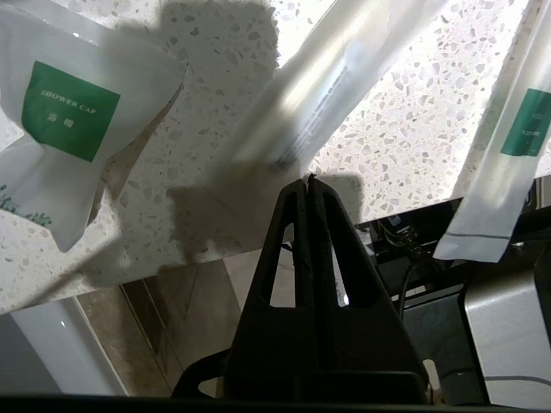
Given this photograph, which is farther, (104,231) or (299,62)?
(104,231)

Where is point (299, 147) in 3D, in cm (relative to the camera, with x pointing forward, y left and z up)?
(16.9, -1.1, 2.7)

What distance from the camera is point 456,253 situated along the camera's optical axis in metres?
0.194

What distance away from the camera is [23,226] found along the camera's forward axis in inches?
7.07

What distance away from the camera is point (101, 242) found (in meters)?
0.186

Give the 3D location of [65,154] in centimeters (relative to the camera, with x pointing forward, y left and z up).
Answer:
(13.0, 7.4, 1.8)

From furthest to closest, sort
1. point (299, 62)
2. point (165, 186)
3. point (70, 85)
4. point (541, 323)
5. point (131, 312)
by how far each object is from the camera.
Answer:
point (131, 312) → point (541, 323) → point (165, 186) → point (299, 62) → point (70, 85)

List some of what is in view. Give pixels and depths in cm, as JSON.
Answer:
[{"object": "small white packet", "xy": [63, 120], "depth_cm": 13.0}]

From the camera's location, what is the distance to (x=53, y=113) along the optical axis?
12.9 cm

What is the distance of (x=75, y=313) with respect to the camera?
20.33 inches

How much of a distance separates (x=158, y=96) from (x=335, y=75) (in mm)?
73

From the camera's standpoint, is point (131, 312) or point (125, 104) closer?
point (125, 104)

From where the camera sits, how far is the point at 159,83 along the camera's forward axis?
0.153m

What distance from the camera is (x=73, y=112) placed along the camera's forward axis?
0.433ft

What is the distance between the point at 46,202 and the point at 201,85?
7.7 centimetres

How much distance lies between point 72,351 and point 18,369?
2.56 inches

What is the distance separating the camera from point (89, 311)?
52.9 cm

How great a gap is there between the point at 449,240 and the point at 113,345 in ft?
1.710
